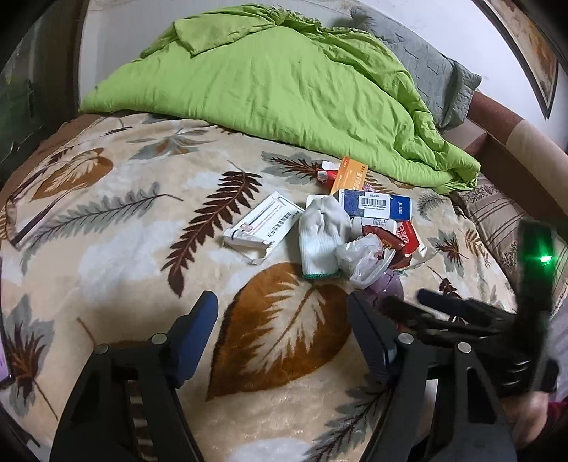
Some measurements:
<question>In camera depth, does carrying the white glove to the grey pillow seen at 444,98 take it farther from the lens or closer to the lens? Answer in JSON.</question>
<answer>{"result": "farther"}</answer>
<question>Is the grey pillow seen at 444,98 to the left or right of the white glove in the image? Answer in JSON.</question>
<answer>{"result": "right"}</answer>
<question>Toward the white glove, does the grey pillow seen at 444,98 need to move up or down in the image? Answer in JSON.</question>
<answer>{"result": "down"}</answer>
